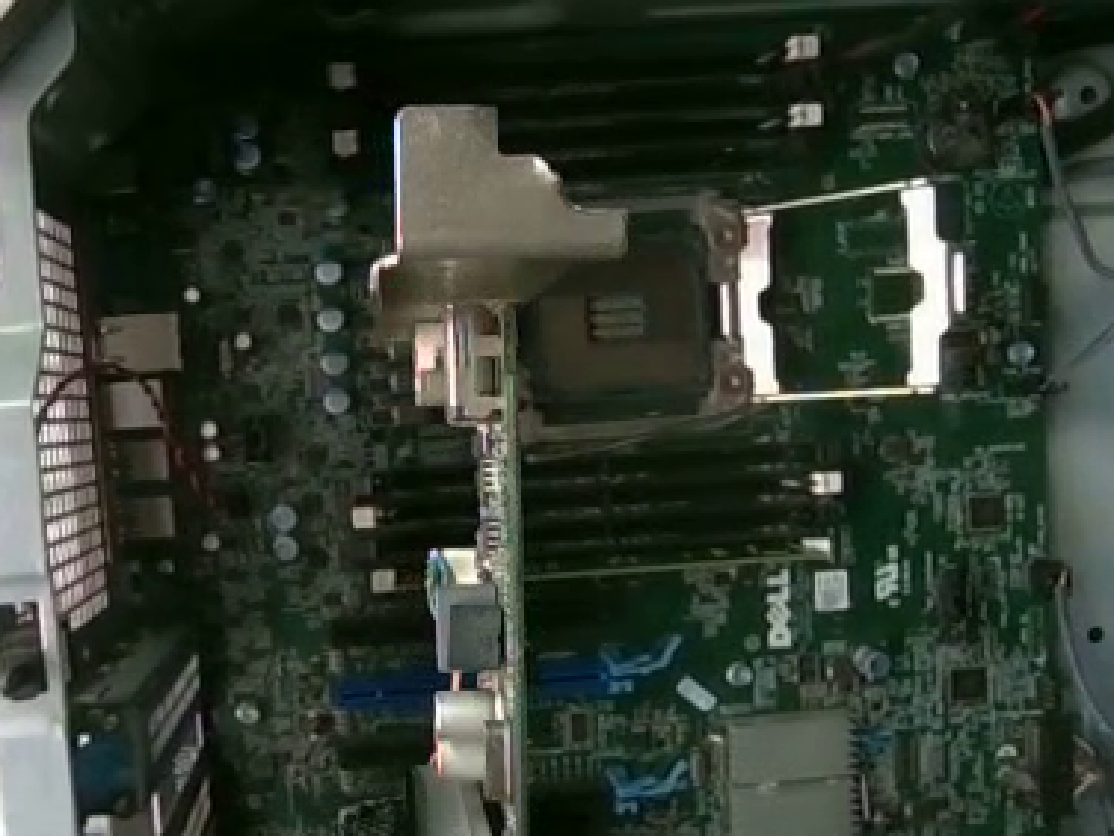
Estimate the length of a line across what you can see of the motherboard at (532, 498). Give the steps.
True size: about 30.2 cm
Edge pixels: (126, 523), (1043, 468)
Size in the image = sqrt((1043 - 126)^2 + (523 - 468)^2) = 919 px
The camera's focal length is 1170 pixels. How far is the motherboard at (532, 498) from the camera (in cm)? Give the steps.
Distance from the camera = focal length * true size / size in the image = 1170 * 30.2 / 919 = 38.4 cm
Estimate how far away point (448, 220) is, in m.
0.125
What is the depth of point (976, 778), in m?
0.397
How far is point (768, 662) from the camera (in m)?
0.391
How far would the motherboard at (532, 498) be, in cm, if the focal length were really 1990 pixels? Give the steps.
Distance from the camera = focal length * true size / size in the image = 1990 * 30.2 / 919 = 65.4 cm
